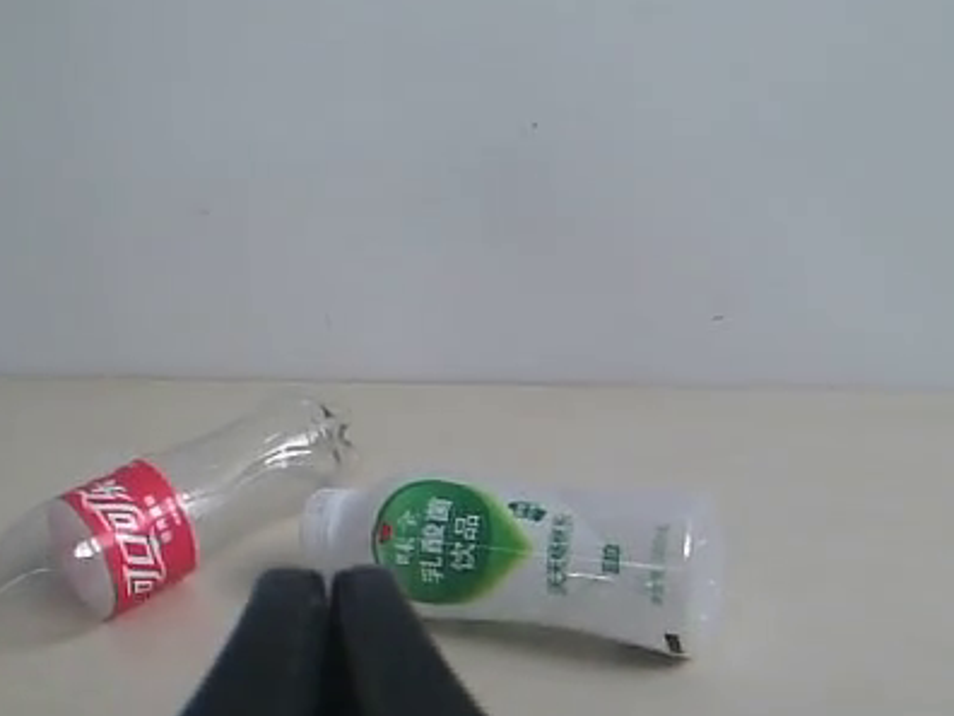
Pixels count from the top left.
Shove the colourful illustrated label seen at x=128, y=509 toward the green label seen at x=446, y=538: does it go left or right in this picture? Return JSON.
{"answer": "right"}
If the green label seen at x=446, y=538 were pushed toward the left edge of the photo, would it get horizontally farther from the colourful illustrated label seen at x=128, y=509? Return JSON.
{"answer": "no"}
